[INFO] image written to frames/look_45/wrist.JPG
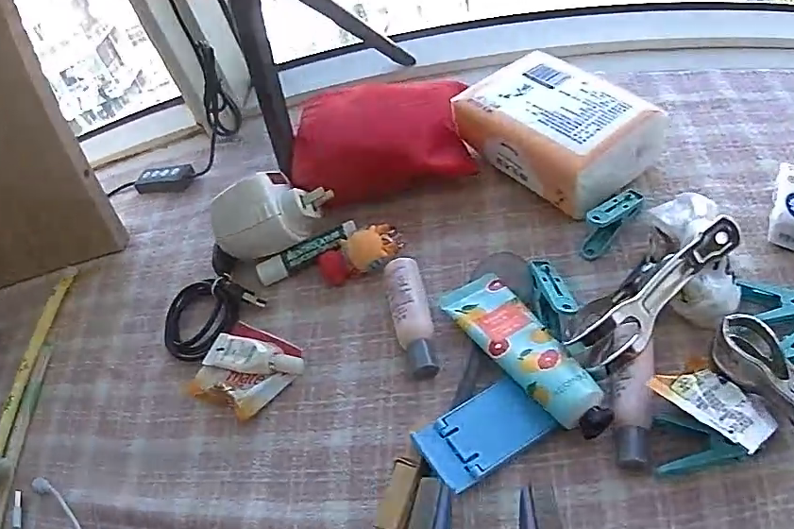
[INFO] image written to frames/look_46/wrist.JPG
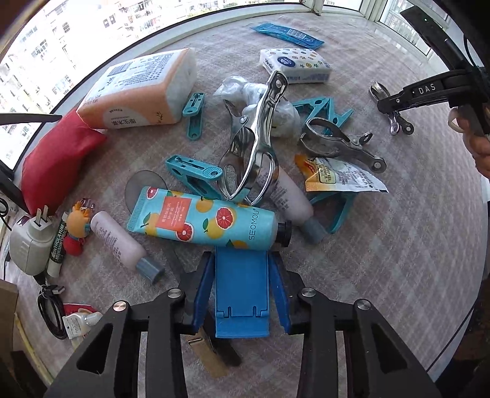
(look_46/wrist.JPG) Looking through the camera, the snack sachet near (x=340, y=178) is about 109 mm away.
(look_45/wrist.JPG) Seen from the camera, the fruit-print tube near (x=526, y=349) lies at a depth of 284 mm.
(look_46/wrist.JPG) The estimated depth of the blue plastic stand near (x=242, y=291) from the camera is 106 mm.
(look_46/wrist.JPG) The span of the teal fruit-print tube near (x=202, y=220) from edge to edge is 27 mm.
